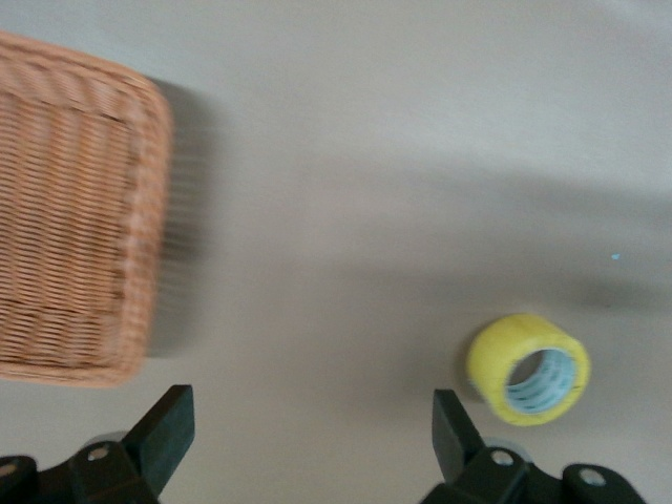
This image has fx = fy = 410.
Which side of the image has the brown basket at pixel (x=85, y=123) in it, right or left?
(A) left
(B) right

A

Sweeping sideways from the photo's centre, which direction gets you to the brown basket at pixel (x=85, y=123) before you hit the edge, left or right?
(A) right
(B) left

B

